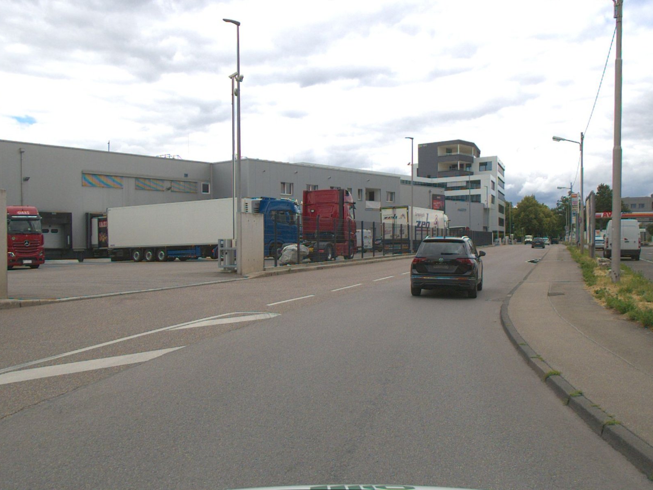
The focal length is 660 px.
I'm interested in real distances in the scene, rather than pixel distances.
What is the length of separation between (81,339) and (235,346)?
7.44 ft

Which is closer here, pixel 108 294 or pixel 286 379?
pixel 286 379

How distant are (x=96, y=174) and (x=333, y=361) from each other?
60.2 m

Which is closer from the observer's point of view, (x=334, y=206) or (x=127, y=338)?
(x=127, y=338)

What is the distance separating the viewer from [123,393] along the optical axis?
6.39 meters

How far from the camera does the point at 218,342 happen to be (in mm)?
9621

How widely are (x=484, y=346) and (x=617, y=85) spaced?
467 inches

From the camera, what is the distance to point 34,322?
1103cm

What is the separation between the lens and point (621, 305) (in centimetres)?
1249

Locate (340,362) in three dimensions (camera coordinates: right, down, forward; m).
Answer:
(0.18, 1.38, 8.10)

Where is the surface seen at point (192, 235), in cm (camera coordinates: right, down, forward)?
(-941, -61, 4623)

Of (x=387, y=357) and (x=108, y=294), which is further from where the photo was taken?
(x=108, y=294)

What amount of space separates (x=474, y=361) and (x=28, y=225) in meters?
40.8

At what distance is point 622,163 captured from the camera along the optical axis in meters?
18.3

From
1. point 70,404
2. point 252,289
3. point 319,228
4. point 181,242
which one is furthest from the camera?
point 181,242

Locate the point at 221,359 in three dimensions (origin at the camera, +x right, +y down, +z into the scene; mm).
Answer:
(-1330, 1384, 8379)

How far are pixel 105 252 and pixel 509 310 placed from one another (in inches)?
2147

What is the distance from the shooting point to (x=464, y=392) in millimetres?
6741

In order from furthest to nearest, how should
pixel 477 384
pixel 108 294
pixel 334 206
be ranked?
pixel 334 206, pixel 108 294, pixel 477 384

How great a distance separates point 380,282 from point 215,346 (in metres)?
14.2

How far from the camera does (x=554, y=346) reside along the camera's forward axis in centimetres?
883

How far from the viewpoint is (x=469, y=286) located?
674 inches

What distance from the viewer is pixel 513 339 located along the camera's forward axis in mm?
10041
